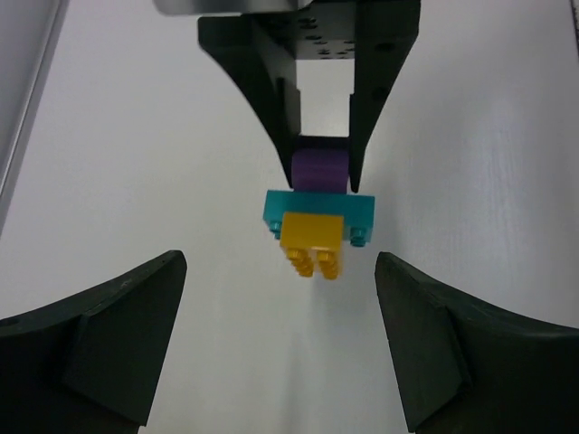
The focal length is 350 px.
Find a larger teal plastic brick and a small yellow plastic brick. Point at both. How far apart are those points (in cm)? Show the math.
Larger teal plastic brick: pixel (356, 208), depth ≈ 20.0 cm
Small yellow plastic brick: pixel (310, 235), depth ≈ 18.3 cm
Difference across the image ≈ 3.1 cm
Depth difference = 20.0 - 18.3 = 1.7 cm
Straight-line distance = √(difference across the image² + depth difference²) = √(3.1² + 1.7²) = 3.5 cm
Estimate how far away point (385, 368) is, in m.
0.33
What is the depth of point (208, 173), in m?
0.43
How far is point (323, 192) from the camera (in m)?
0.21
